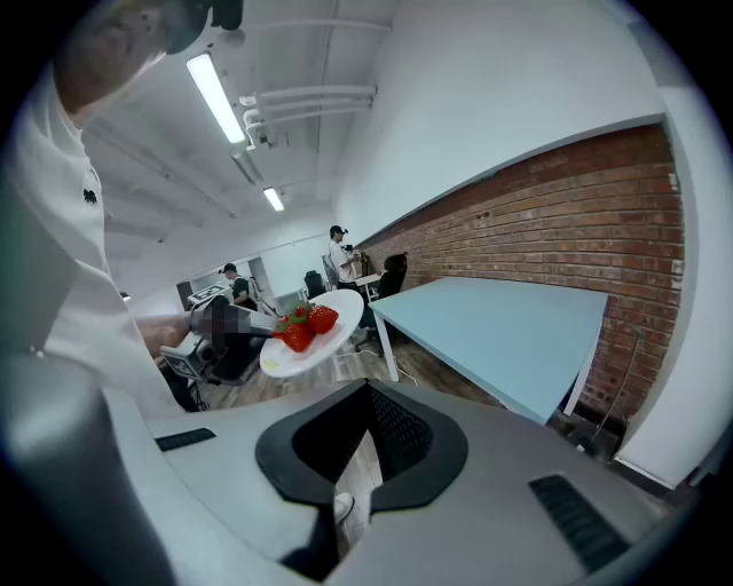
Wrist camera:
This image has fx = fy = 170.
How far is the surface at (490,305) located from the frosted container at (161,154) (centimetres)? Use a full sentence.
The camera can't see the frosted container from here.
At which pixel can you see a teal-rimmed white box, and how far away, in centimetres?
I can't answer that: there isn't a teal-rimmed white box in the photo.
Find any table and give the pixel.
(504,333)
